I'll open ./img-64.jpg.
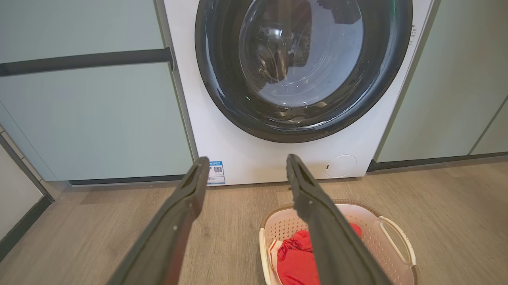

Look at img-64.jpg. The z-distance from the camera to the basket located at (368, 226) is 466 mm.
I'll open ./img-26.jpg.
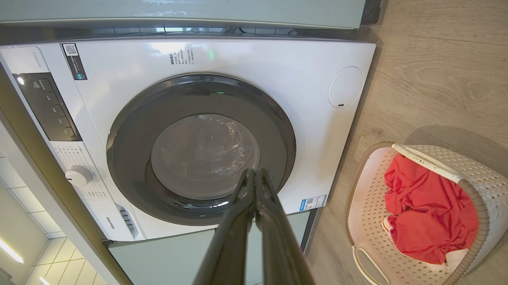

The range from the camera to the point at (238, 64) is 445 mm.
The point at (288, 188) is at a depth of 692 mm.
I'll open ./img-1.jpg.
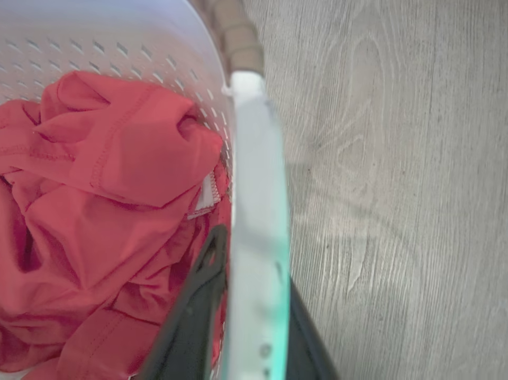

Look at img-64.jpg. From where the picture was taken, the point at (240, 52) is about 467 mm away.
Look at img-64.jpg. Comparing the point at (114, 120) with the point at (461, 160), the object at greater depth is the point at (461, 160).
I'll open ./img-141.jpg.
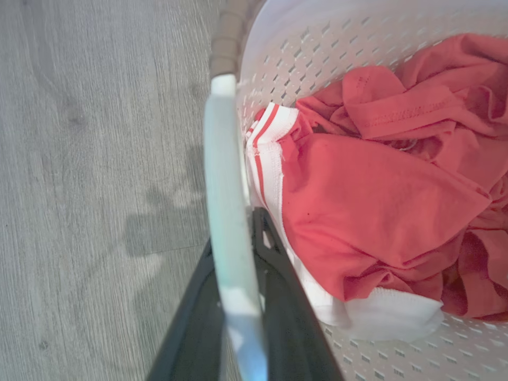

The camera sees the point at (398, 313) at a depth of 177 mm.
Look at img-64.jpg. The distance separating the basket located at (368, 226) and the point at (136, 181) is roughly 752 mm.
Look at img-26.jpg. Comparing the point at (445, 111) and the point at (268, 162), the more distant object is the point at (268, 162).
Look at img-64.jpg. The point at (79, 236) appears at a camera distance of 594 mm.
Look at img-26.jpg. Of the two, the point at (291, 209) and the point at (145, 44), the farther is the point at (291, 209).
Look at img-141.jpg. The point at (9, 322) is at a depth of 274 mm.
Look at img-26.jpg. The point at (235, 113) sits 471 mm from the camera.
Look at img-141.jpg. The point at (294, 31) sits 129 mm from the camera.
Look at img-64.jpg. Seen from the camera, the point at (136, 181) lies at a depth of 707 mm.
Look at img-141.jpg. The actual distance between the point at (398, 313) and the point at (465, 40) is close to 188 mm.
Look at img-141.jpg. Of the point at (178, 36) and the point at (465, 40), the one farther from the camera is the point at (178, 36).
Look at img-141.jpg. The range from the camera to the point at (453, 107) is 162 mm.
